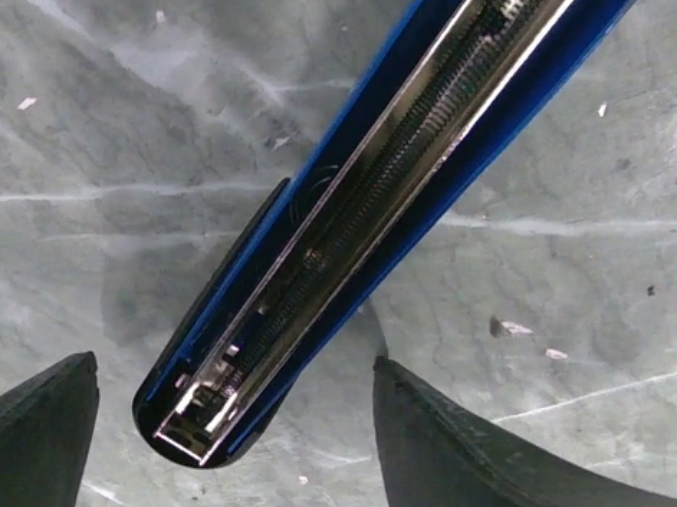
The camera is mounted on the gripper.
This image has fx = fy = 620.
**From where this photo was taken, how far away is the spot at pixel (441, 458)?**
9 cm

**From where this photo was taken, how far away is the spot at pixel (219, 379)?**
13 cm

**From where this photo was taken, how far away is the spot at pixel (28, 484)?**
9 cm

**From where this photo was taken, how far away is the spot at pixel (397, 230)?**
12 cm

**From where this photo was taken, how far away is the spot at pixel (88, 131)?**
13 cm

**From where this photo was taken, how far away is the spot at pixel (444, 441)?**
9 cm

